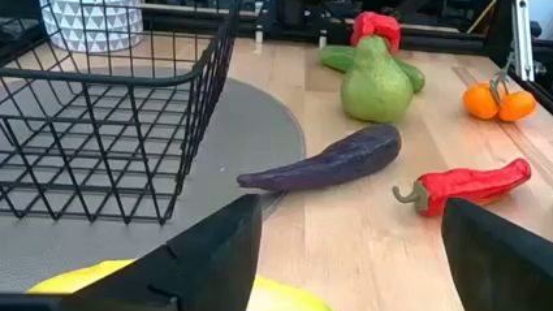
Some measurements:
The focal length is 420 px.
Please check if the green pear's width goes beyond 20 centimeters. -> no
Can you tell how far the green pear is from the camera? Measure in centimeters. Roughly is fine. -> 47 centimeters
How far away from the viewer does the red chili seen at (475, 185) sit? Measure in centimeters. Roughly is fine. -> 36 centimeters
